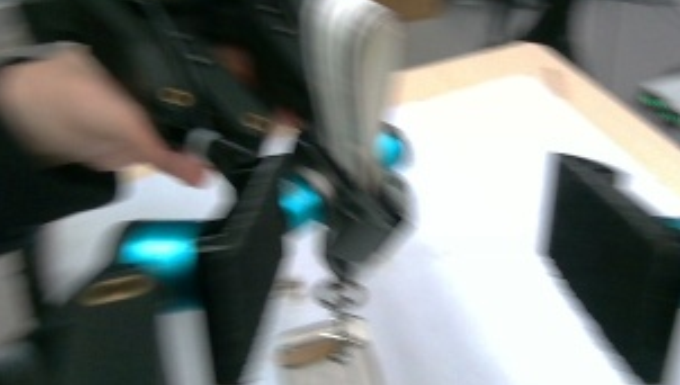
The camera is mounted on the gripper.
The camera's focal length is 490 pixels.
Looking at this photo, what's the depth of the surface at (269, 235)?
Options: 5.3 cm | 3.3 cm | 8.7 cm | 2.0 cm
8.7 cm
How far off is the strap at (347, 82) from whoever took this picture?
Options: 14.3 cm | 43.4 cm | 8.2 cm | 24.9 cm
14.3 cm
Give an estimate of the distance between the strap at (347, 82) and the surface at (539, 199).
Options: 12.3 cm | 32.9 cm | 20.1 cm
32.9 cm
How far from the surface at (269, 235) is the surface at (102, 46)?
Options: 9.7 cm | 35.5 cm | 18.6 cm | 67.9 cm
9.7 cm
